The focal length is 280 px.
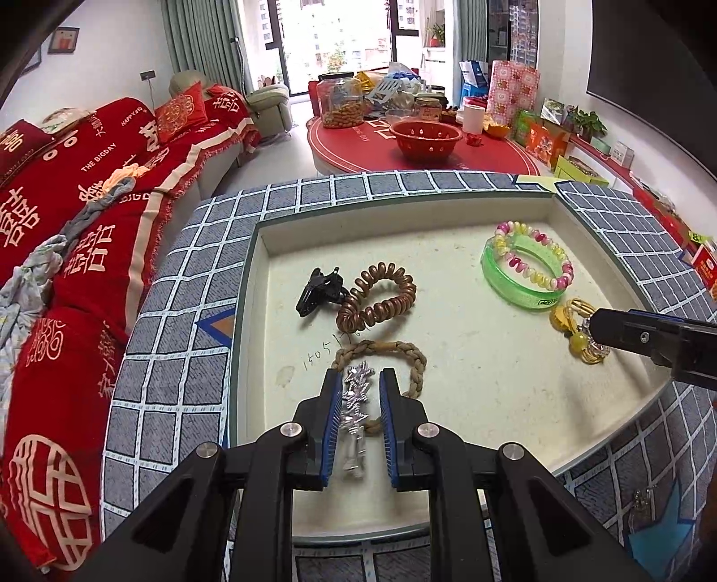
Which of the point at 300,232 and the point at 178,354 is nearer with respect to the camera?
the point at 178,354

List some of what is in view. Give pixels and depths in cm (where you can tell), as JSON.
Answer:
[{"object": "red sofa", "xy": [67, 201]}, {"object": "brown spiral hair tie", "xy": [376, 300]}, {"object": "round red table", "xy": [358, 146], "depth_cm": 68.1}, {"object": "silver star hair clip", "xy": [356, 402], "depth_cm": 13.8}, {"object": "braided tan bracelet", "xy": [402, 353]}, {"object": "cream tray", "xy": [448, 215], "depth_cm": 22.2}]

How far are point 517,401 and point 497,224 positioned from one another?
16.9 cm

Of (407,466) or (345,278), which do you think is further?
(345,278)

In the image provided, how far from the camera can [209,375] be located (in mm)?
162

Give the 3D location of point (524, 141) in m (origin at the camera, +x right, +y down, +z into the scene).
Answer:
(1.390, -1.414, 1.762)

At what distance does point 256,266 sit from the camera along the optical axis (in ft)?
0.622

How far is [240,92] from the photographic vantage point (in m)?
2.074

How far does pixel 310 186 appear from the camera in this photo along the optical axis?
0.302 meters

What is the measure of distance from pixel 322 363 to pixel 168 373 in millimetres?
121

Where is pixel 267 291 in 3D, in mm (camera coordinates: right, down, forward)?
(-71, -11, 200)

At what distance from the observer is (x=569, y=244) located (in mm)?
212

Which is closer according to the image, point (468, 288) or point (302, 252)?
point (468, 288)

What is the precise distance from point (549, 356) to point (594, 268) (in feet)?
0.386

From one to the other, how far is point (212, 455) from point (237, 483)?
0.036 feet

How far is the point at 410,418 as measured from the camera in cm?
8.7

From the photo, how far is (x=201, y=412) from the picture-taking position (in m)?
0.146

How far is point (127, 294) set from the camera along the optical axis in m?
0.563
